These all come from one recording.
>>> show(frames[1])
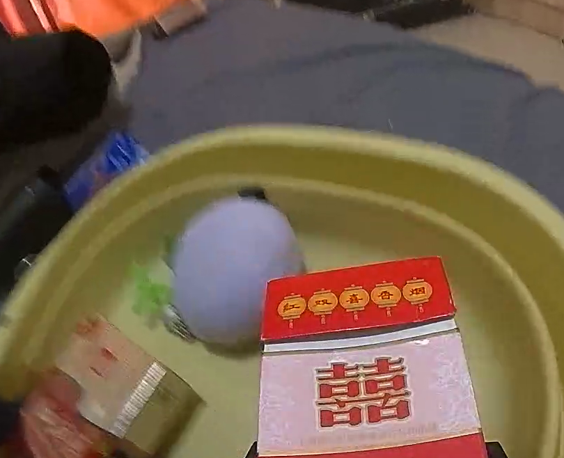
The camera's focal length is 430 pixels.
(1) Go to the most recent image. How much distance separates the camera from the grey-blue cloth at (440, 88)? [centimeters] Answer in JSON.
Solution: {"result_cm": 31.5}
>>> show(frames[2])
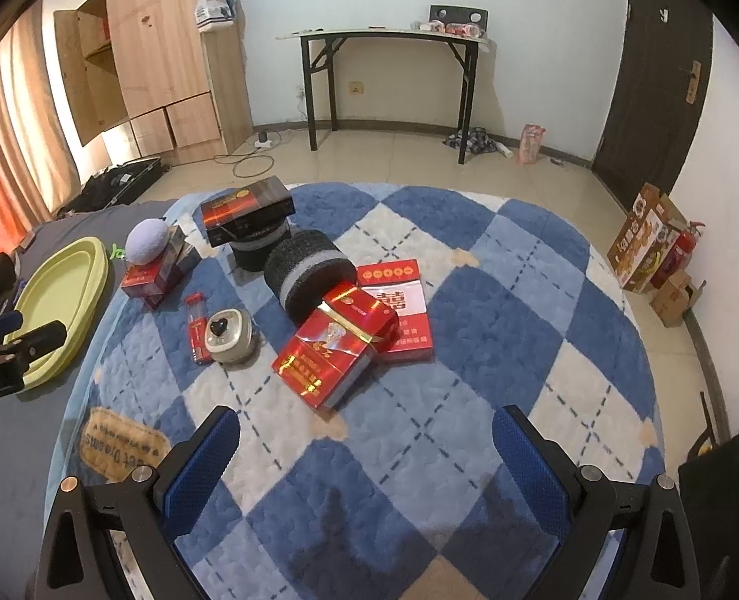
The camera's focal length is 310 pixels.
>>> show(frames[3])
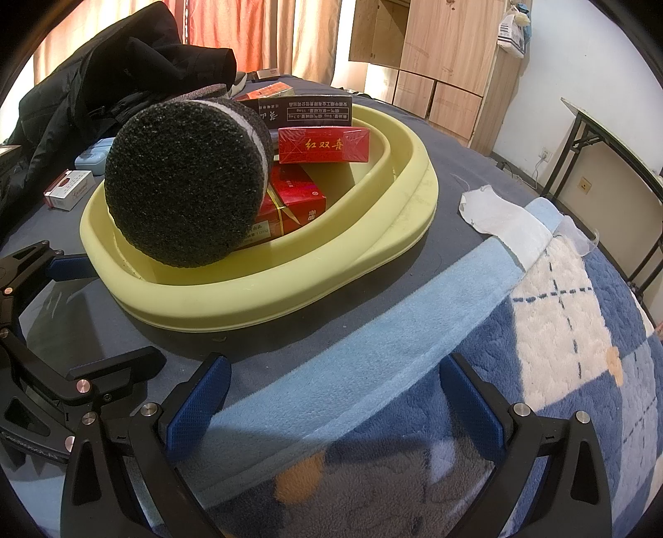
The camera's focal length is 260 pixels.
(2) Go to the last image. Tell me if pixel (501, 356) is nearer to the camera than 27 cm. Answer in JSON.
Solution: {"result": true}
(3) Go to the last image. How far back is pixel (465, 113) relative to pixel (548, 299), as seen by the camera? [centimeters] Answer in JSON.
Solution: {"result_cm": 114.2}
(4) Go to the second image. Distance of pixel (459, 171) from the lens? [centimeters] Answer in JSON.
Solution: {"result_cm": 165.4}
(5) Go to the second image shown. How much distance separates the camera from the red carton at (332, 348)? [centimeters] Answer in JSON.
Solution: {"result_cm": 25.2}
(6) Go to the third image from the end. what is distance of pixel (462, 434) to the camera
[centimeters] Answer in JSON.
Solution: {"result_cm": 8.3}
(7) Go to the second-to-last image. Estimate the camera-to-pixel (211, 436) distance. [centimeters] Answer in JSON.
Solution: {"result_cm": 8.2}
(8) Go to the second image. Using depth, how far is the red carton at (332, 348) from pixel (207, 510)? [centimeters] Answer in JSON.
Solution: {"result_cm": 19.2}
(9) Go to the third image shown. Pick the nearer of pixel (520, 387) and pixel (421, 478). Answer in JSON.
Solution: {"result": "pixel (421, 478)"}
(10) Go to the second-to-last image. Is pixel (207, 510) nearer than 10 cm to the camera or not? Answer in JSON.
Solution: {"result": false}
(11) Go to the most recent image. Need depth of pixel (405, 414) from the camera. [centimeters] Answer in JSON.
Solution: {"result_cm": 9.3}
